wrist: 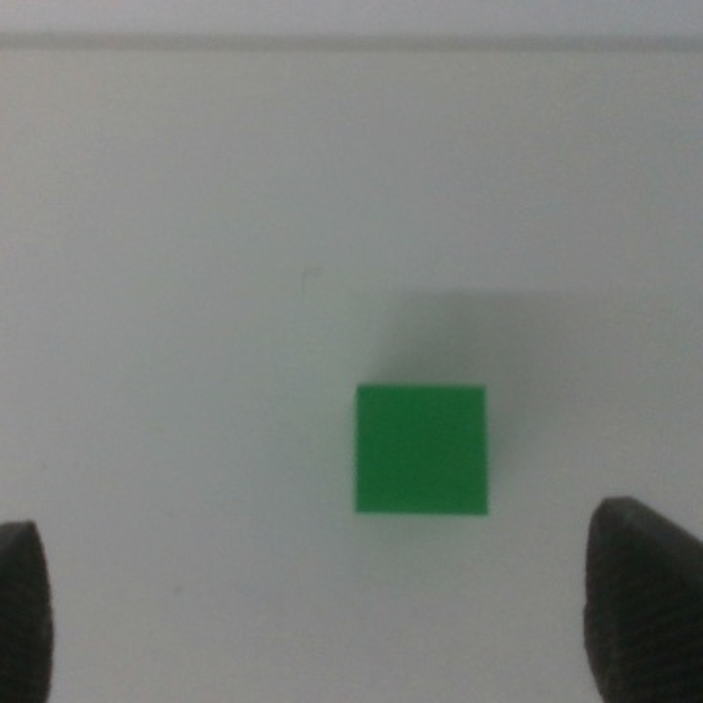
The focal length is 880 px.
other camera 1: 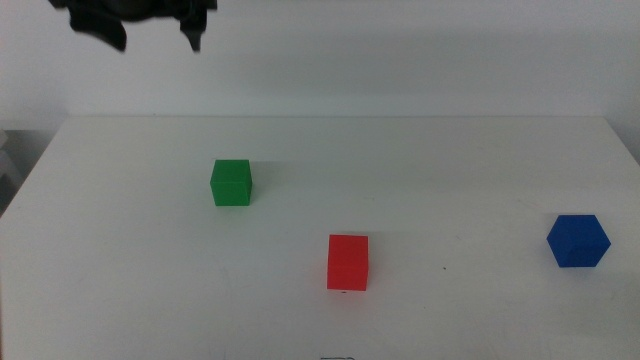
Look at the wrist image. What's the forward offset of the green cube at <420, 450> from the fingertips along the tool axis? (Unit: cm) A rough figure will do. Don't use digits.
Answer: twenty centimetres
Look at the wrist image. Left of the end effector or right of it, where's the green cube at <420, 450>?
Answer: right
